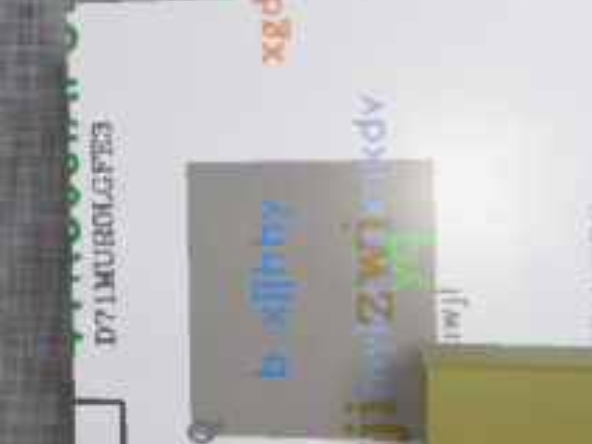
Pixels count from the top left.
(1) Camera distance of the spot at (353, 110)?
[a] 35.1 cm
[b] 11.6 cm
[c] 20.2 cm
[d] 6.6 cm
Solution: [c] 20.2 cm
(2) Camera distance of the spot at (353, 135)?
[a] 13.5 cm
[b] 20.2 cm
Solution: [b] 20.2 cm
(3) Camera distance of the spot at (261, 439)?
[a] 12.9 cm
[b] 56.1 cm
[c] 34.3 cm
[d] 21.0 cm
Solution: [d] 21.0 cm
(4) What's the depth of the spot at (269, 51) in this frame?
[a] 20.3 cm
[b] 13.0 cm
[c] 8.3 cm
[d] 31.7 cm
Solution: [a] 20.3 cm
